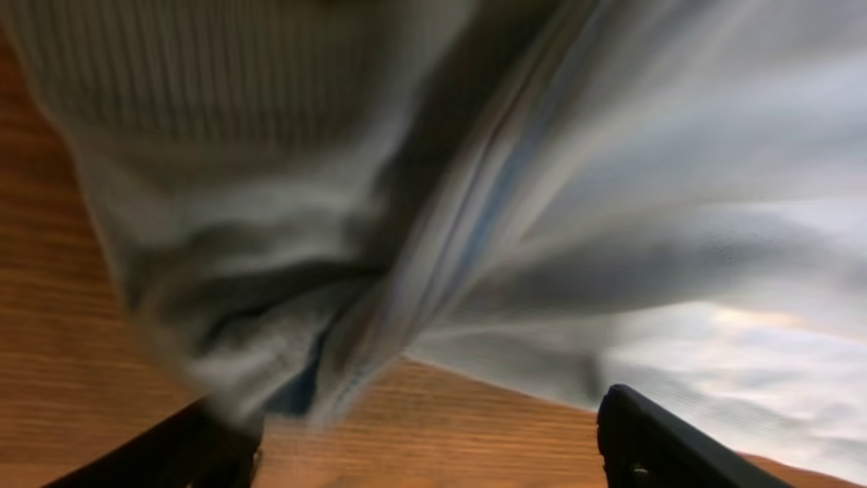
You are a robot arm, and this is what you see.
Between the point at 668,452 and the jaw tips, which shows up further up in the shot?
The jaw tips.
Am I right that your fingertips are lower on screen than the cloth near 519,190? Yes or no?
Yes.
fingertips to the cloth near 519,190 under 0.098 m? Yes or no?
Yes.
